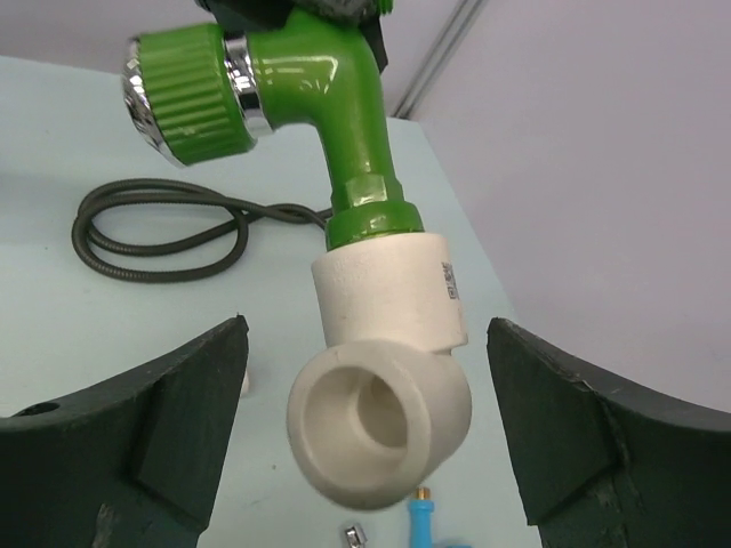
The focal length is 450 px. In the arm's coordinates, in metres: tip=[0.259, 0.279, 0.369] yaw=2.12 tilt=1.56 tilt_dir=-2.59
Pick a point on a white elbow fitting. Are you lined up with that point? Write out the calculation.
White elbow fitting: pixel (379, 408)
Going straight down, the gripper lands at: (366, 327)
Offset right in the picture: about -0.006 m (measured in the arm's xy plane; from this camera angle, the point appears right of the landing spot)
Offset up in the picture: about -0.037 m
Picture right, in the arm's axes = (cos(yaw), sin(yaw)) = (cos(2.12), sin(2.12)) = (-0.522, 0.853)
Picture up, in the arm's axes = (-sin(yaw), cos(yaw)) = (-0.853, -0.522)
Move = offset right * picture right + offset up * picture up = -0.006 * (-0.522, 0.853) + (-0.037) * (-0.853, -0.522) = (0.035, 0.014) m
New position = tip + move = (0.259, 0.279) + (0.035, 0.014) = (0.294, 0.293) m
Length of the move = sqrt(0.035^2 + 0.014^2) = 0.038 m
Lined up (within 0.02 m)? 0.038 >= 0.02, so no
